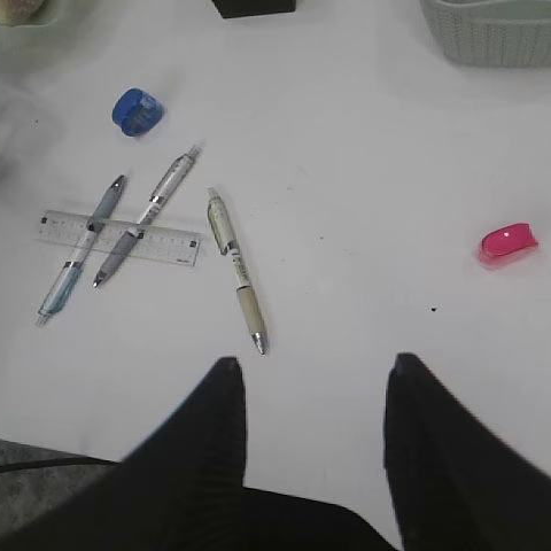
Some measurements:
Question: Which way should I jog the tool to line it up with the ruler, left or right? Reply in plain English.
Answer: Left.

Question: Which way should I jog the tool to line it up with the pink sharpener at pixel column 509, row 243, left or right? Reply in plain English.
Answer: Right.

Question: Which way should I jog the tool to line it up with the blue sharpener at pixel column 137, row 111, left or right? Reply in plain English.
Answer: Left.

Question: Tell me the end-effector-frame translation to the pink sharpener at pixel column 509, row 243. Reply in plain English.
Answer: It's 0.137 m to the right, 0.077 m down and 0.244 m forward in the gripper's frame.

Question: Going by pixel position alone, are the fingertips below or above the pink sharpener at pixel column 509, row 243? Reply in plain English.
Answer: In the picture, the fingertips are below the pink sharpener at pixel column 509, row 243.

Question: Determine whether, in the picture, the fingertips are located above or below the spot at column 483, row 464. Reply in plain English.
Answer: The fingertips appear above the spot at column 483, row 464 in the picture.

